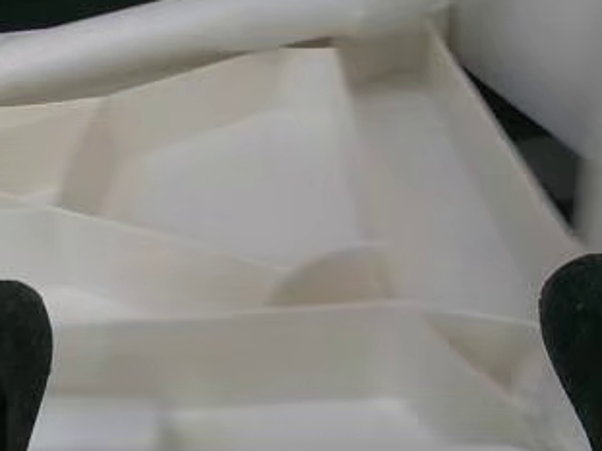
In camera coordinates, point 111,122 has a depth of 37.1 cm.
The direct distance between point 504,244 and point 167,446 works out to 12.8 cm.
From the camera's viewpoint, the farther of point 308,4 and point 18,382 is point 308,4.
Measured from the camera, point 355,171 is 33.9 cm away.
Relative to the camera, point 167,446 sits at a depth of 21.0 cm.
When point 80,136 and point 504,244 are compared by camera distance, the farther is point 80,136.
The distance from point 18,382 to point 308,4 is 32.5 cm.
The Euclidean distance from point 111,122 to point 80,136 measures 1.6 cm.
